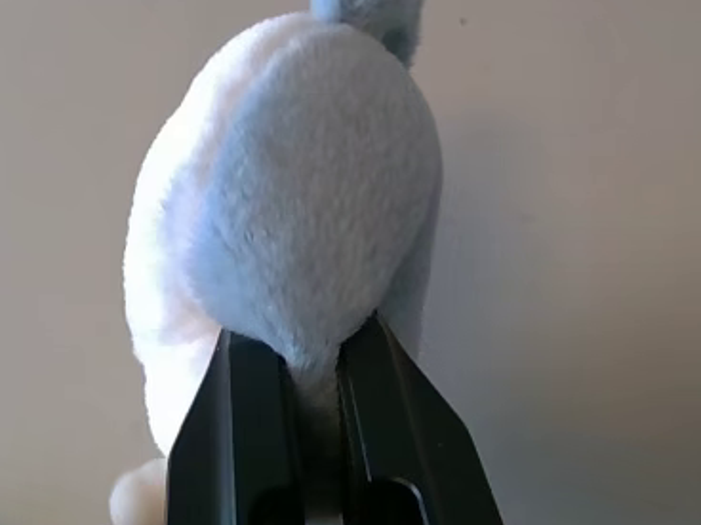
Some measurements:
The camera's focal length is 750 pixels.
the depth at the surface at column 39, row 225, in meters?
0.241 meters
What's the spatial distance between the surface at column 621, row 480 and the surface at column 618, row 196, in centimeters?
8.1 centimeters
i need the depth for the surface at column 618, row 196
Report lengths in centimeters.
22.0 centimeters
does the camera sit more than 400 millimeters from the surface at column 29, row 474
nope
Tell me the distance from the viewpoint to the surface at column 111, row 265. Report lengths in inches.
9.1 inches
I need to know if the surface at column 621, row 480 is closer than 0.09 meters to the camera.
nope
